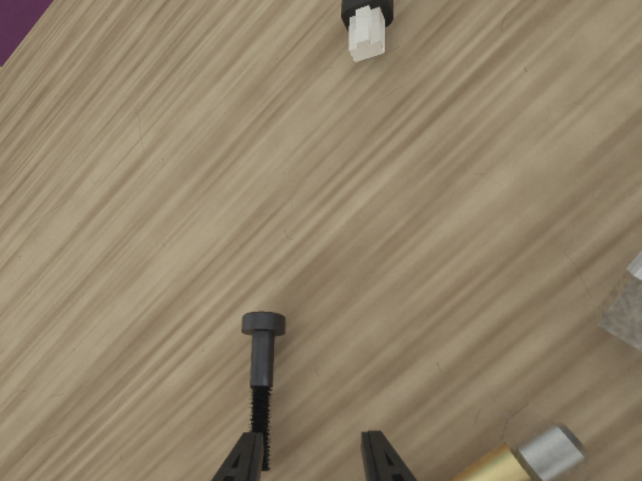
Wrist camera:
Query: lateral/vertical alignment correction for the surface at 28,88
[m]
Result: left: 0.179 meters and up: 0.106 meters
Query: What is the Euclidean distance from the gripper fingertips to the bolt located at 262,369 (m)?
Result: ~0.031 meters
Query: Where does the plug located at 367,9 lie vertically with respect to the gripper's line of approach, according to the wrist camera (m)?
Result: up: 0.124 meters
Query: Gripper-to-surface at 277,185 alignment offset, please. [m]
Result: left: 0.013 meters and up: 0.062 meters
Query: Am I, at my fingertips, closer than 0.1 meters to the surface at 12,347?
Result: no
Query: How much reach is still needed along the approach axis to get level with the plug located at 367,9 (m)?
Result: ~0.083 meters
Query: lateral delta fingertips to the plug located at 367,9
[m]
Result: right: 0.020 meters
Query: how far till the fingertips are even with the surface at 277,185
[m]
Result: ~0.076 meters
